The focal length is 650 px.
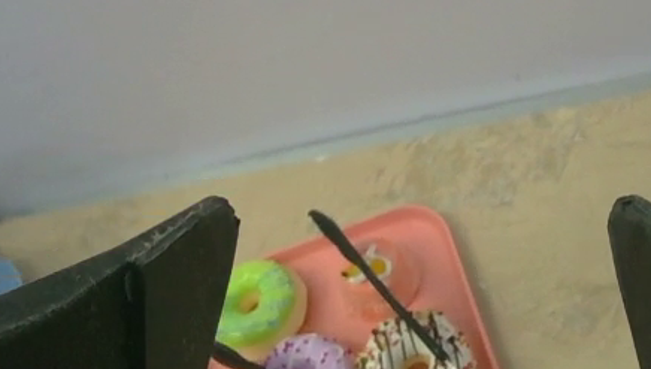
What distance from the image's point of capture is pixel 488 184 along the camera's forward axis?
1.544ft

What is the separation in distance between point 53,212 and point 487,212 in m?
0.396

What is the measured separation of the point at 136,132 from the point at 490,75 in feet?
1.020

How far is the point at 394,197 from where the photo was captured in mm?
495

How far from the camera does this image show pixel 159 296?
0.374 feet

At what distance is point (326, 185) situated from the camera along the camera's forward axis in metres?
0.527

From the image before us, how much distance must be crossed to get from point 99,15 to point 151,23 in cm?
3.7

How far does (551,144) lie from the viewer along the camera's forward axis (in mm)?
471

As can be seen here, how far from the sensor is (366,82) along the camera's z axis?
53.3 centimetres

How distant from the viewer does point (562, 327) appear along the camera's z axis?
0.386 m

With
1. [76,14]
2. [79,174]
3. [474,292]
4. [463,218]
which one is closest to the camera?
[474,292]

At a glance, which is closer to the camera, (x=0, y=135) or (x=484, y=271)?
(x=484, y=271)

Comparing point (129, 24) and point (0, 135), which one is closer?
point (129, 24)

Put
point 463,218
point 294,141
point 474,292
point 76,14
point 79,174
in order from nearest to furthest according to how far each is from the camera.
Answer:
point 474,292 → point 463,218 → point 76,14 → point 294,141 → point 79,174

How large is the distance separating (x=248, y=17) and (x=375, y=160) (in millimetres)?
148

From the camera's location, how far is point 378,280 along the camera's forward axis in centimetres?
39.1

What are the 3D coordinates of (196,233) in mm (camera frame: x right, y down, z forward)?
(-24, 9, 132)

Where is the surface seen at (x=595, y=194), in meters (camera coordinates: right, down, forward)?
(0.188, 0.008, 0.431)

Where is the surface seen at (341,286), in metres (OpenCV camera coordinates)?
(0.013, 0.070, 0.457)

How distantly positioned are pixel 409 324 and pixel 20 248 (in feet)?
1.283

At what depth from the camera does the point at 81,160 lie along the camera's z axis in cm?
62.8

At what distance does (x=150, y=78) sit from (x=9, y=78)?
4.35 inches

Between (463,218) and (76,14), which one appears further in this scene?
(76,14)
